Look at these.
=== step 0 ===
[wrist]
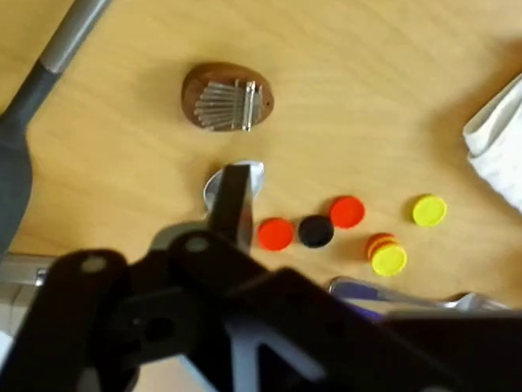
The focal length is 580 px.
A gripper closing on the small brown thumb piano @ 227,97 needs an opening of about three inches.
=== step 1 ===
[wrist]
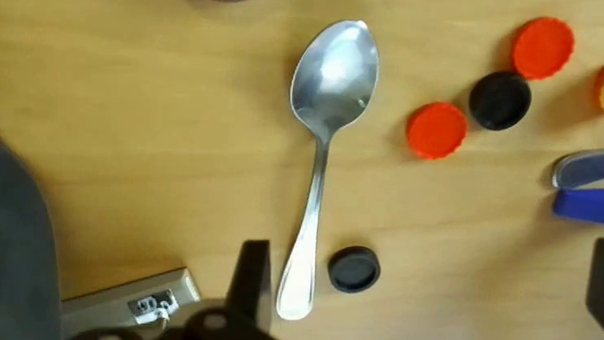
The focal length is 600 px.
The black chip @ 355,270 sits fourteen inches from the camera.
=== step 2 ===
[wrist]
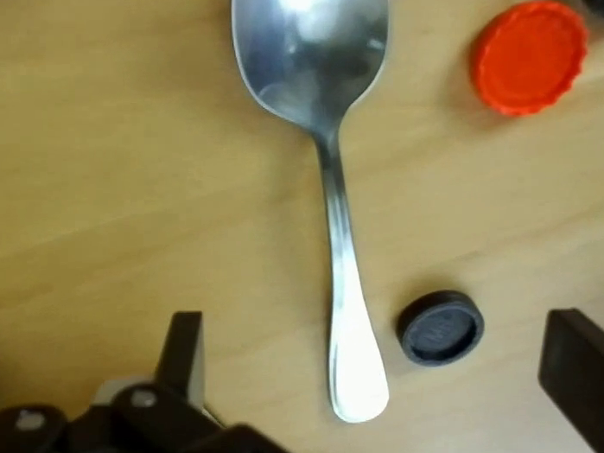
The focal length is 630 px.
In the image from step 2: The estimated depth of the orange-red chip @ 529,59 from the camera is seven inches.
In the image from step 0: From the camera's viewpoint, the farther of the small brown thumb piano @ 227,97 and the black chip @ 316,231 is the black chip.
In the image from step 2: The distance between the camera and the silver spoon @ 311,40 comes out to seven inches.
